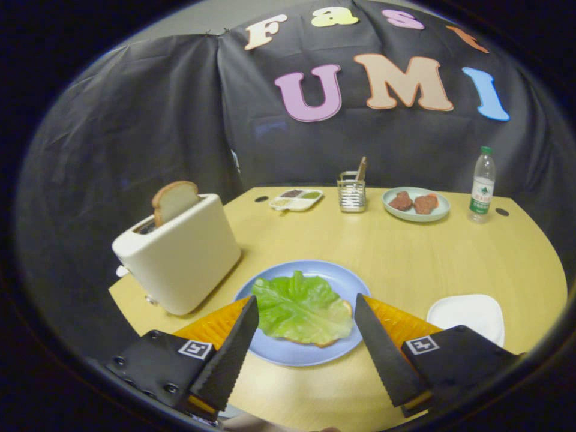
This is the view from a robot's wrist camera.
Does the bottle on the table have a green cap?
Yes, it does.
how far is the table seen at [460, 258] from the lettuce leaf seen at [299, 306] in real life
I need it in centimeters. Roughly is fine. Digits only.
33
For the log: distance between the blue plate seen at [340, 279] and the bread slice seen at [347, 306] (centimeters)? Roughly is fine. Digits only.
7
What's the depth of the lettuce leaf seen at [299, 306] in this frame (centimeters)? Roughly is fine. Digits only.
24
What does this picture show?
A two-jawed gripper reaches toward a blue plate of lettuce on a light wooden table, with a toaster, other dishes and a bottle around it and colorful letters on a dark cloth behind.
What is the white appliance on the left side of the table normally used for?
Toasting bread.
